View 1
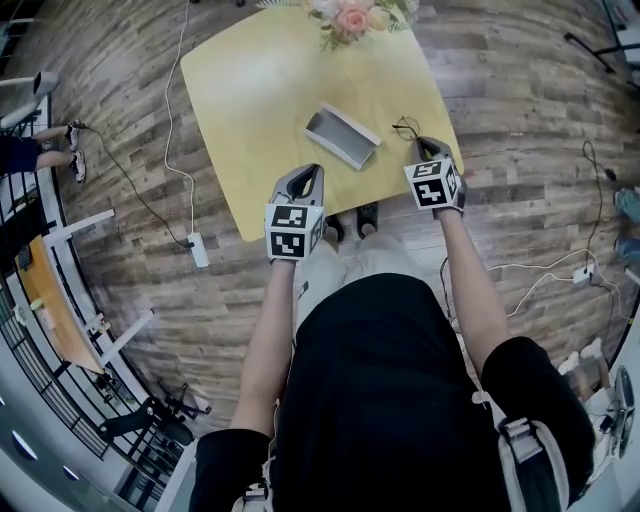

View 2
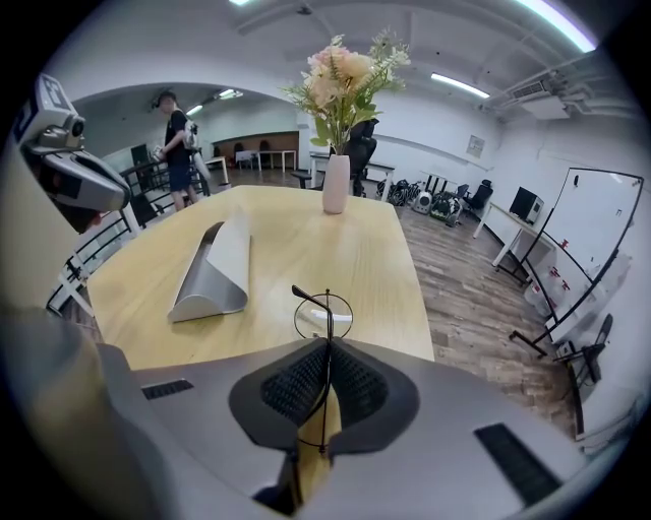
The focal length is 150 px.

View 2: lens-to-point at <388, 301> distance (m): 0.18
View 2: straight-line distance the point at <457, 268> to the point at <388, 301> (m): 2.10
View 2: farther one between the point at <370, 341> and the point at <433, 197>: point at <433, 197>
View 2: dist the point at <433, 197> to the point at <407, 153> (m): 1.94
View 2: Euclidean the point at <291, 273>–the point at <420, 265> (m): 1.75
